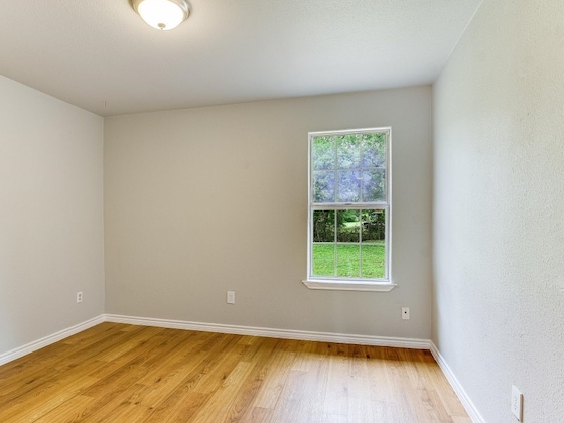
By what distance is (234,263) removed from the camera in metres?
3.22

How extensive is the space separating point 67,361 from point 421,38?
3.78 meters

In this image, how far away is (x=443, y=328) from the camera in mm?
2458

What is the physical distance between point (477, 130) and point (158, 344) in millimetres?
3174

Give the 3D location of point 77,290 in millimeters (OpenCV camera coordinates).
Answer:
(-2256, 873, 3205)

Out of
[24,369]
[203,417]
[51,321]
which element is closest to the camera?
[203,417]

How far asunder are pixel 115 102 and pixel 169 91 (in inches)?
28.2

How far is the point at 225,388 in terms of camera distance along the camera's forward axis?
7.03 ft

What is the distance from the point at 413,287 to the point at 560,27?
7.31 ft

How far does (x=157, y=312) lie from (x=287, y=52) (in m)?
3.01

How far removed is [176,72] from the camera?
250 centimetres

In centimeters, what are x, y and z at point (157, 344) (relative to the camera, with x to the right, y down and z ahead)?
(-123, 132, 288)

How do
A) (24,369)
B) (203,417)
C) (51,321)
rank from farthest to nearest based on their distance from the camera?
1. (51,321)
2. (24,369)
3. (203,417)

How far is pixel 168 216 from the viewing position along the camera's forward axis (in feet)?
11.1

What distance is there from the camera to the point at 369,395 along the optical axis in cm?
208

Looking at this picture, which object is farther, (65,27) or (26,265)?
(26,265)

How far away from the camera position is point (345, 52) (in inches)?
88.3

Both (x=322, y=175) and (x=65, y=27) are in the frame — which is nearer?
(x=65, y=27)

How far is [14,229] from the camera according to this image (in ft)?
8.54

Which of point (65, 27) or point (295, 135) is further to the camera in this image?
point (295, 135)

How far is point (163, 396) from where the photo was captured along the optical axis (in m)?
2.02

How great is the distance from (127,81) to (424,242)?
10.1ft

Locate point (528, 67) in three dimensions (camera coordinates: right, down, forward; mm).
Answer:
(1057, -615, 1329)
